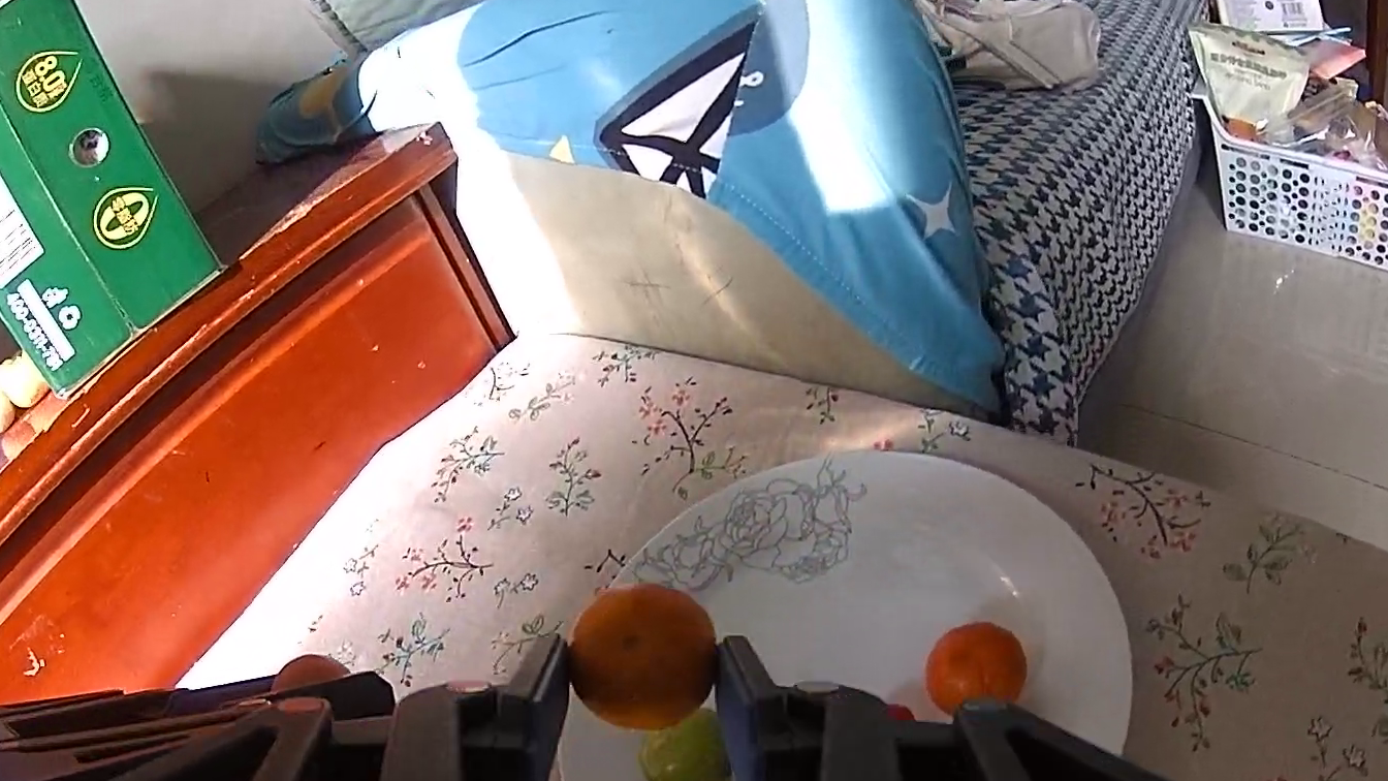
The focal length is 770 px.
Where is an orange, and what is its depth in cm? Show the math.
Position in the image: (645, 647)
Opposite edges: (642, 584), (642, 728)
Size in pixels = 728 - 584 = 144 px
Real size ≈ 2.8 cm
Depth = focal length · real size / size in pixels = 770 · 2.8 / 144 = 15.0 cm
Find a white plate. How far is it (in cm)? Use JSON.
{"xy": [841, 563], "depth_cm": 29.6}
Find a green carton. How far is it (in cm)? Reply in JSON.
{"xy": [26, 148], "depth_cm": 26.0}
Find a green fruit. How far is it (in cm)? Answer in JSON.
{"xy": [686, 763], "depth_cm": 23.5}
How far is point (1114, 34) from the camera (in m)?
0.593
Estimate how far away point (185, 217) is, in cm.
33.1
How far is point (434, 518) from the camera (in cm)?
41.7
